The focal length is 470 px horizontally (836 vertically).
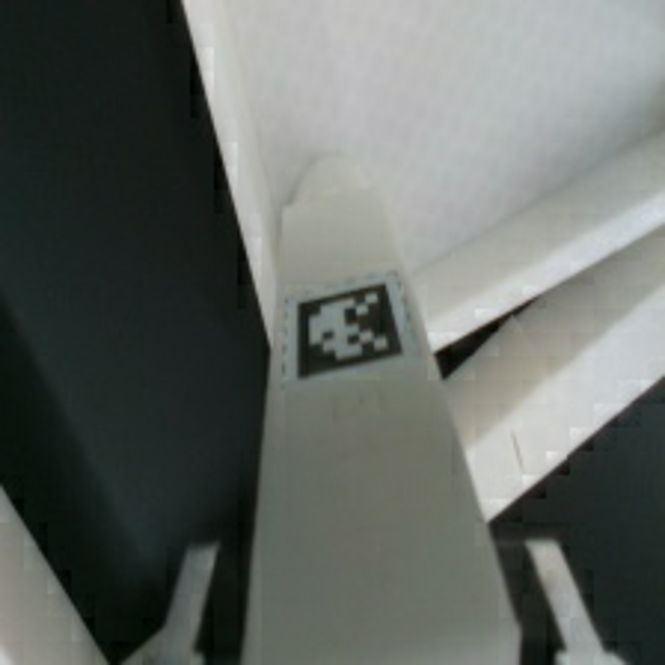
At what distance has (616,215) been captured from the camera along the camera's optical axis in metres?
0.146

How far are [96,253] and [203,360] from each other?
0.043 m

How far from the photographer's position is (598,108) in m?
0.163

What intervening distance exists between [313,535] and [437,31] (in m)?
0.121

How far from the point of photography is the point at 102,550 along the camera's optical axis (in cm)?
20.1

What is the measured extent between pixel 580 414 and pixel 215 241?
133 millimetres

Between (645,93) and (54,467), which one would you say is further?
(54,467)

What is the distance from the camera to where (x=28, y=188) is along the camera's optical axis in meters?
0.164

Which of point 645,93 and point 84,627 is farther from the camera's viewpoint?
point 84,627

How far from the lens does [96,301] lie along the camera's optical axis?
0.175 meters

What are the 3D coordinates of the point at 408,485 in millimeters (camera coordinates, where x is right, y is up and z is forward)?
(10, -12, 65)

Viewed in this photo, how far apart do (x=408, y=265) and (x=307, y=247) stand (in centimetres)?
6.2

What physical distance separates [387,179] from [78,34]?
105mm

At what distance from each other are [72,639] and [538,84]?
22.5 cm

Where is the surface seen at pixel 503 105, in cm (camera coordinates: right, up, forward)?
(5.7, 4.3, 16.1)

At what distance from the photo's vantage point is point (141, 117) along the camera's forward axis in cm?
16.0

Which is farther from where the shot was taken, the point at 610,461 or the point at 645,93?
the point at 610,461

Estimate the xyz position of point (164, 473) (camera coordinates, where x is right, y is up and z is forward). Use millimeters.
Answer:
(-71, -34, 193)

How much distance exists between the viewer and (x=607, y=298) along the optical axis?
16.3 cm

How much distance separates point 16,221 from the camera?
16.7 centimetres

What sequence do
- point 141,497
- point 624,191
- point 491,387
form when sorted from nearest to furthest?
1. point 624,191
2. point 491,387
3. point 141,497

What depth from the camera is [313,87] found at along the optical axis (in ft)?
0.511

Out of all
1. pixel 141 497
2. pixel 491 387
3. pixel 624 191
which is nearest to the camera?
pixel 624 191
